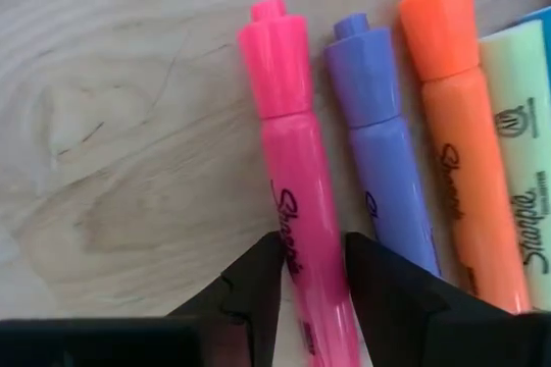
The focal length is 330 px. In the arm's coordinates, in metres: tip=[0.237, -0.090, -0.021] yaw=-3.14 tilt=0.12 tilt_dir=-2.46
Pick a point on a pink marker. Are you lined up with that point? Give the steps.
Pink marker: at (296, 194)
Spot straight below the gripper: (308, 244)
Offset right in the picture: about -0.007 m
Offset up in the picture: about 0.022 m
Picture right, in the arm's axes = (cos(yaw), sin(yaw)) = (cos(-3.14), sin(-3.14)) = (-1.000, -0.002)
Picture up, in the arm's axes = (-sin(yaw), cos(yaw)) = (0.002, -1.000)
Move = offset right * picture right + offset up * picture up = -0.007 * (-1.000, -0.002) + 0.022 * (0.002, -1.000) = (0.007, -0.022) m
New position = tip + move = (0.237, -0.090) + (0.007, -0.022) = (0.244, -0.112) m
Distance to move = sqrt(0.007^2 + (-0.022)^2) = 0.023 m
Lined up (within 0.02 m)? 0.023 >= 0.02, so no
